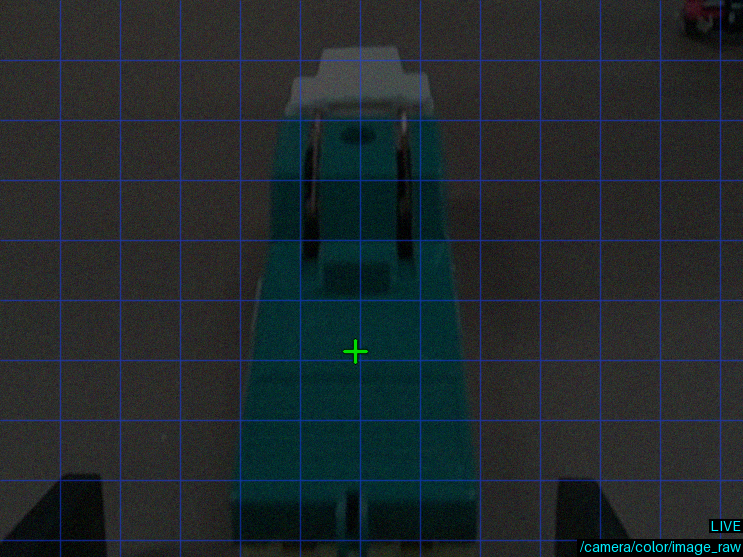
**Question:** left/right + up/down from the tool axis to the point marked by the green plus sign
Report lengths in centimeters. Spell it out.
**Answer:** One centimetre to the right, four centimetres up

